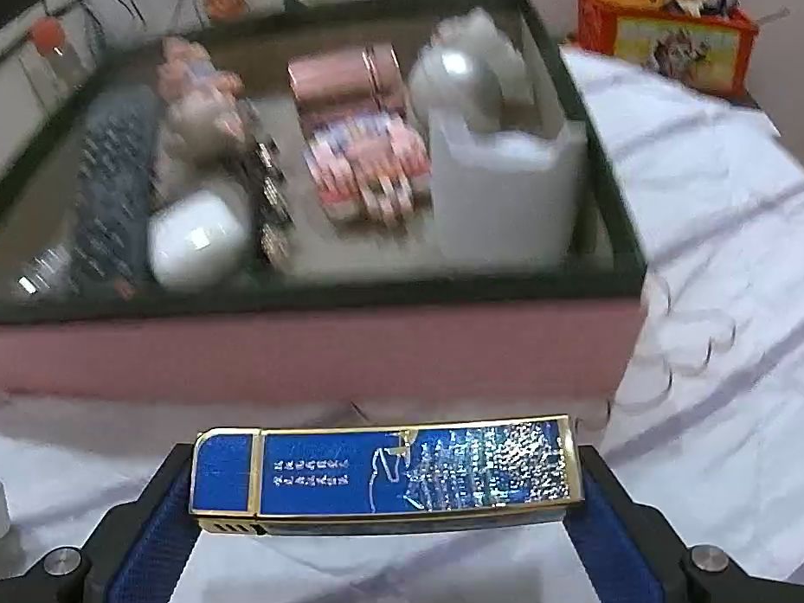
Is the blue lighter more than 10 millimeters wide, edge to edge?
Yes.

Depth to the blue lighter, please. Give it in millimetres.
98

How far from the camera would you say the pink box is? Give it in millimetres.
157

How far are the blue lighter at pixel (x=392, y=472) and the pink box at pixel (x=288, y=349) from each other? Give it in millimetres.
68

